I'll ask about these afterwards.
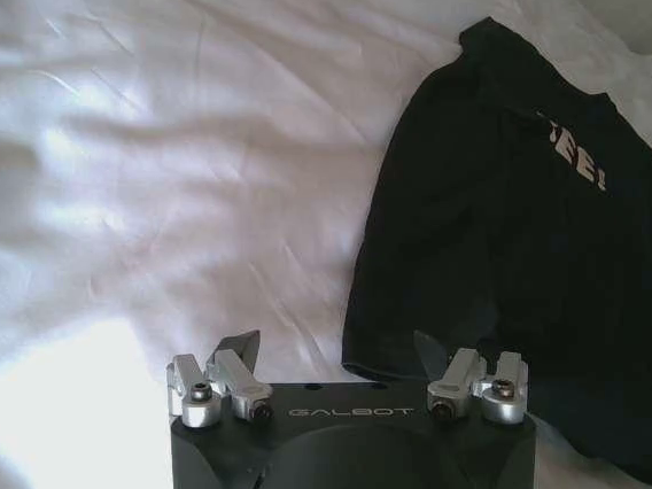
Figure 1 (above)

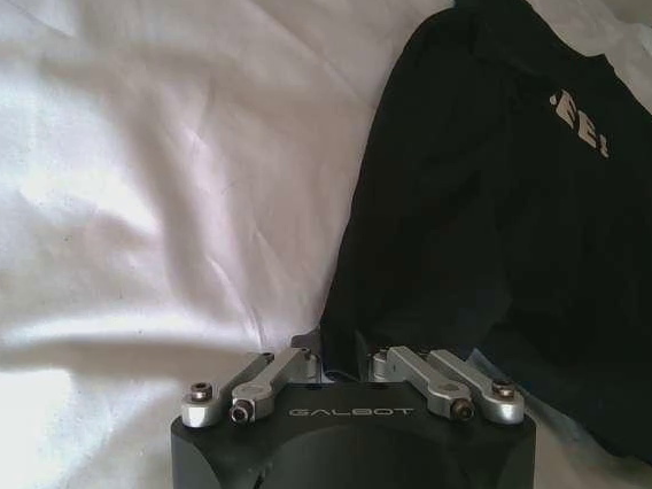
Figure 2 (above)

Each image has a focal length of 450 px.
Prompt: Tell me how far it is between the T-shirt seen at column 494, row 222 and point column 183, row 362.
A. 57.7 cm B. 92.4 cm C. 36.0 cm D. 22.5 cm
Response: D. 22.5 cm

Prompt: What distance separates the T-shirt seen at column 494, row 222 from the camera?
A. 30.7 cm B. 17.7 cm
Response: A. 30.7 cm

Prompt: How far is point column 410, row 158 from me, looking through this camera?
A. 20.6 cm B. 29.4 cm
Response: B. 29.4 cm

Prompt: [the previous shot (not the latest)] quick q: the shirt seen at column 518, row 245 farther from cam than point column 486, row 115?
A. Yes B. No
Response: B. No

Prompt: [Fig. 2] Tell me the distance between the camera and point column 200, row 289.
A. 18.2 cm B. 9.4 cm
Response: A. 18.2 cm

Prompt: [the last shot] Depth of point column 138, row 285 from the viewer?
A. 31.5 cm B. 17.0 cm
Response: B. 17.0 cm

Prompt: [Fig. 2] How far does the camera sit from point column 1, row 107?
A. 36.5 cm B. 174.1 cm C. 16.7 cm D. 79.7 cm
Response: C. 16.7 cm

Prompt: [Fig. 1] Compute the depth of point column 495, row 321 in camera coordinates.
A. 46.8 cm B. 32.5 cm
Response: B. 32.5 cm

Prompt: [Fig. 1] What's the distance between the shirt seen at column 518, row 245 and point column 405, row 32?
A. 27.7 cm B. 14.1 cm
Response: A. 27.7 cm

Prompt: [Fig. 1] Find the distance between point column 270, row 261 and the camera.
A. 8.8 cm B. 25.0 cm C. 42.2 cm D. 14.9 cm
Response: B. 25.0 cm

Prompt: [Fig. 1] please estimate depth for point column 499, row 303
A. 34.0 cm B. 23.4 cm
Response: A. 34.0 cm

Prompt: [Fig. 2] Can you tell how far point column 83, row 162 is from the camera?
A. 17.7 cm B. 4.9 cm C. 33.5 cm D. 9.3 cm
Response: A. 17.7 cm

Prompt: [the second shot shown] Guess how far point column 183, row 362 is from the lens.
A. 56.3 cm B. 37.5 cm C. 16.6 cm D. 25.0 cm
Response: C. 16.6 cm

